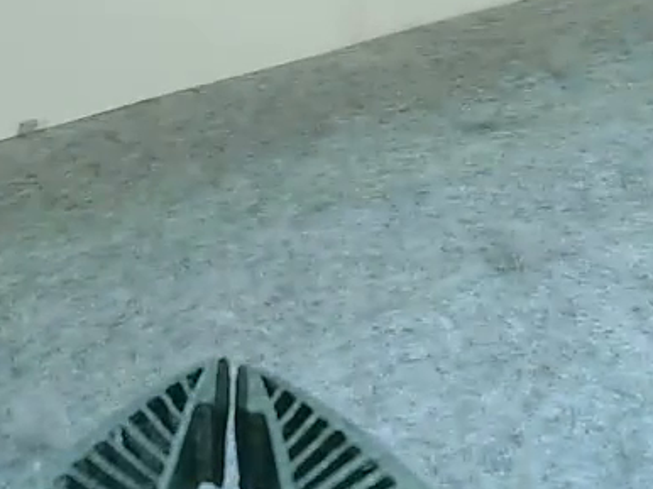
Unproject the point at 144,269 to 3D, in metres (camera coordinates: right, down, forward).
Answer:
(-0.077, 0.011, 0.319)

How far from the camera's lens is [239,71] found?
0.455 metres

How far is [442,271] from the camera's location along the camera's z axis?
0.301 meters

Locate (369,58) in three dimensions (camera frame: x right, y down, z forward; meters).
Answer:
(0.026, -0.111, 0.456)

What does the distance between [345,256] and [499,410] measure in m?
0.094

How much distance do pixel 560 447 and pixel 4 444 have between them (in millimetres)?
180

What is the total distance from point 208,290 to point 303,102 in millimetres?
156

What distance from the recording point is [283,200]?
1.146 feet

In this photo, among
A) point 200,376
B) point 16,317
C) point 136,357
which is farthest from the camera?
point 16,317

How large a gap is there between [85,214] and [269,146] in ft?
0.321

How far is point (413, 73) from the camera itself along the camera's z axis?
0.434 meters

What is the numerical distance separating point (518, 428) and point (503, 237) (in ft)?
0.313

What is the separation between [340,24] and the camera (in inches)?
18.22

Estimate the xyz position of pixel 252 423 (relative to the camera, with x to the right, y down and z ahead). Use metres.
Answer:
(-0.011, 0.027, 0.117)

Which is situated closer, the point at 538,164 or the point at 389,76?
the point at 538,164

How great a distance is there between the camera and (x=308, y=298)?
0.295m

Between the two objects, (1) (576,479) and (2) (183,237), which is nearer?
(1) (576,479)

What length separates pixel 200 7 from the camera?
1.391ft

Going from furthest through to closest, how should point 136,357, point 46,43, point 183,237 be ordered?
point 46,43, point 183,237, point 136,357

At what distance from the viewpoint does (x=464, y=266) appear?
0.302 meters

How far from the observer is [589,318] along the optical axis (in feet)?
0.899

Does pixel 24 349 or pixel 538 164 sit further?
pixel 538 164

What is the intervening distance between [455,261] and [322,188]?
7.9 centimetres
